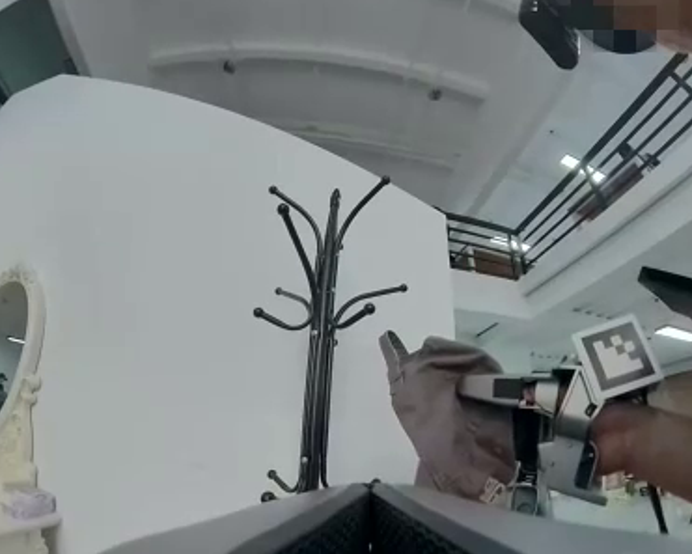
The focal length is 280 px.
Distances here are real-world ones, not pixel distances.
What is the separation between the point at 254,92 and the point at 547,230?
4896mm

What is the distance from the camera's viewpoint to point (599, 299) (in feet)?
7.51

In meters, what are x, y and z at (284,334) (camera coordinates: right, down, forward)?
(-0.189, 0.172, 0.834)

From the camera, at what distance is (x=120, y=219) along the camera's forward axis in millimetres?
1005

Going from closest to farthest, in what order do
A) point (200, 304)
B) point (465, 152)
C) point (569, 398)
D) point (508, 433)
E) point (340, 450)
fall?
point (569, 398) → point (508, 433) → point (340, 450) → point (200, 304) → point (465, 152)

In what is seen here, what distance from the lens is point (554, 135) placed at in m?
3.97

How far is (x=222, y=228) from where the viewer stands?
3.337ft

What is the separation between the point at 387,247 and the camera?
1.06 meters

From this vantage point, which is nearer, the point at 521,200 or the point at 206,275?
the point at 206,275

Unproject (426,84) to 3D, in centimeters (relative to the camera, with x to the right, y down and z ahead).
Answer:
(117.3, -301.1, 399.3)

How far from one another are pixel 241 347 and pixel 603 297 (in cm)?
326.3

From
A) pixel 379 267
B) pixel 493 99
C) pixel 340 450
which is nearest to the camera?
pixel 340 450

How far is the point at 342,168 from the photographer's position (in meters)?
1.26

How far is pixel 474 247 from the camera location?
10.707ft

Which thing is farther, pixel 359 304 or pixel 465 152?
pixel 465 152

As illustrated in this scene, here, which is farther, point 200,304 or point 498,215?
point 498,215

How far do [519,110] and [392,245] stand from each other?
4096mm

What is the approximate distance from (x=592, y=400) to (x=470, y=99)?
5162mm

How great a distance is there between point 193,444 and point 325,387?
1.559 ft

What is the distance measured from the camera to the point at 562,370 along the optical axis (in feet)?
0.67

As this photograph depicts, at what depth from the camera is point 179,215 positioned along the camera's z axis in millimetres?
1032

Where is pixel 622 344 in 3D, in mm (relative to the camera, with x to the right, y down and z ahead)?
(236, 46, 174)

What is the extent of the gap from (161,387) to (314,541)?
873 millimetres
